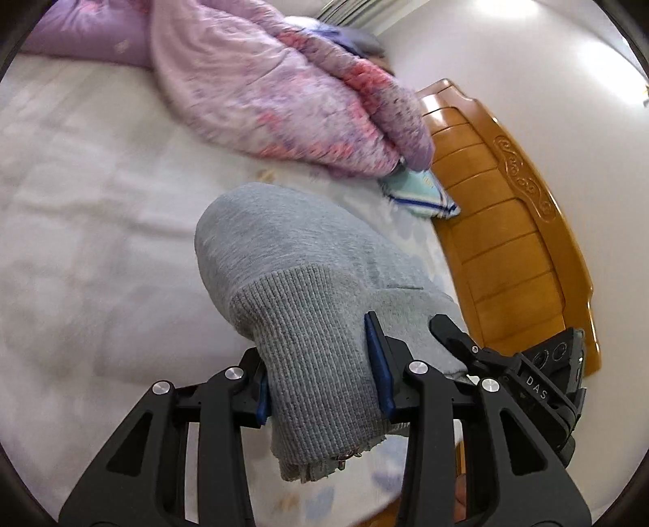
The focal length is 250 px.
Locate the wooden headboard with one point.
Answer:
(511, 243)

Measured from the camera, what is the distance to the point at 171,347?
0.757 ft

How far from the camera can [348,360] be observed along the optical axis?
89 mm

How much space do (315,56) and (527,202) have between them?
98.8 cm

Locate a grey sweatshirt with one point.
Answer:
(292, 260)

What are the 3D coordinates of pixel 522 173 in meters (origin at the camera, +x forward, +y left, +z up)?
(0.808, -0.899, 0.395)

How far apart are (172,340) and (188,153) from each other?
307 mm

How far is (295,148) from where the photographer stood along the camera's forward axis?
0.48 meters

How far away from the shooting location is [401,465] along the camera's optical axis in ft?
1.20

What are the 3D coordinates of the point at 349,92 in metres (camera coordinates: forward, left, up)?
(0.559, -0.067, 0.453)

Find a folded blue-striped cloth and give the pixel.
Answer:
[422, 195]

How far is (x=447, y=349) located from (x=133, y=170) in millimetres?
434

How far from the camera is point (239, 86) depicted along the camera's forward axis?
0.41 m

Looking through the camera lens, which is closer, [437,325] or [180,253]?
[437,325]

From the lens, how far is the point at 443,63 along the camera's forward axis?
1344 mm

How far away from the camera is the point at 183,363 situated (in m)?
0.23

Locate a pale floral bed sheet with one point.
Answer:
(89, 227)

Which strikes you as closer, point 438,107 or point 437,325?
point 437,325

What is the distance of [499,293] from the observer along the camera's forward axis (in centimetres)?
79.1

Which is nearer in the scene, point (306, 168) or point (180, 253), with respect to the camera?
point (180, 253)

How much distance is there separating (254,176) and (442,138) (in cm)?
115.2
